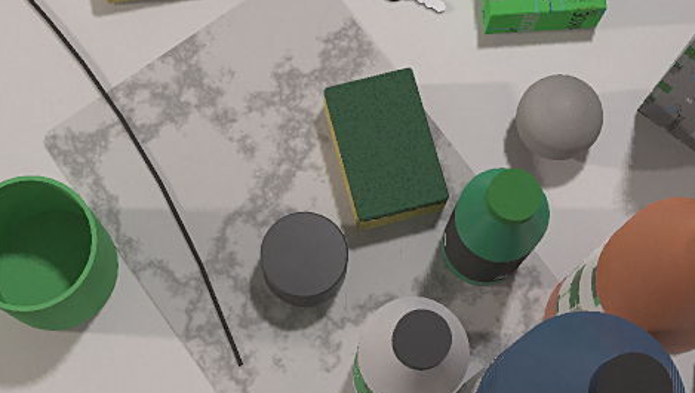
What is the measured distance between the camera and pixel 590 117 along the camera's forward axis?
776 millimetres

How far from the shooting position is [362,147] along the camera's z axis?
784 mm

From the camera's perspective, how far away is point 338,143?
2.576 ft

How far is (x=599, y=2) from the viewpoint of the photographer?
2.673 feet

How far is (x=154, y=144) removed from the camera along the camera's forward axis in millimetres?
815

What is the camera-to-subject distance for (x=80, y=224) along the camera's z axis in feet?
2.61

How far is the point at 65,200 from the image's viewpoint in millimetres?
765

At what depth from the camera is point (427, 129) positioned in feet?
2.59
